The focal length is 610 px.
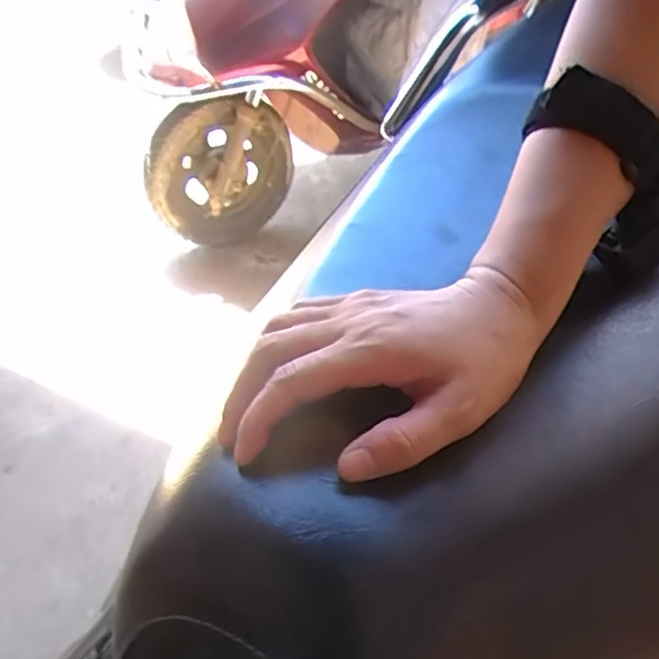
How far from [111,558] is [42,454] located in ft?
0.92

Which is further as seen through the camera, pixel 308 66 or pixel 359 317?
pixel 308 66

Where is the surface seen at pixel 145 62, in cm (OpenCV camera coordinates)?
(-37.9, -55.1, 125.2)

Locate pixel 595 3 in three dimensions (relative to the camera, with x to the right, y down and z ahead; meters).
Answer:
(0.122, -0.149, 0.278)

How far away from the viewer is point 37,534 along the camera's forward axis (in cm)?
103.4

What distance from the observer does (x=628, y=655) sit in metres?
0.26

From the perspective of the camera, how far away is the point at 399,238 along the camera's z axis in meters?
0.36

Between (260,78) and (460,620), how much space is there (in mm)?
1166

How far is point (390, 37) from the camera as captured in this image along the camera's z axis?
138.4 centimetres

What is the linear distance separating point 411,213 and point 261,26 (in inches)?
43.47

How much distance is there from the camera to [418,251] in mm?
354

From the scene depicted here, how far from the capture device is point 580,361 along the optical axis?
0.33m

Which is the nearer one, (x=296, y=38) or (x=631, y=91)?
(x=631, y=91)

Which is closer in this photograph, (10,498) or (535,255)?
(535,255)

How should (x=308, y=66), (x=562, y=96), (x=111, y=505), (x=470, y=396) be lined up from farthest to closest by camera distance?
(x=308, y=66) > (x=111, y=505) > (x=562, y=96) > (x=470, y=396)

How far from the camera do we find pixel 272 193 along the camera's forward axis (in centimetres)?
159.4

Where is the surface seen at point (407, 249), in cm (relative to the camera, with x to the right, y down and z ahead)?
(4.6, -4.7, 35.5)

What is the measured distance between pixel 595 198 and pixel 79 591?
971 mm

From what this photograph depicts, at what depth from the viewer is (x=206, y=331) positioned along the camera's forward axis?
1606 millimetres

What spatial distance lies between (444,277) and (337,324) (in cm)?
10.0

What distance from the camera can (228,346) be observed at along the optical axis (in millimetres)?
1559

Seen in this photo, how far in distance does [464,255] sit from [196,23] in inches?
43.88

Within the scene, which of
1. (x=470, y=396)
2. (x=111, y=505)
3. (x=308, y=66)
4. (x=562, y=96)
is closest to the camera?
(x=470, y=396)
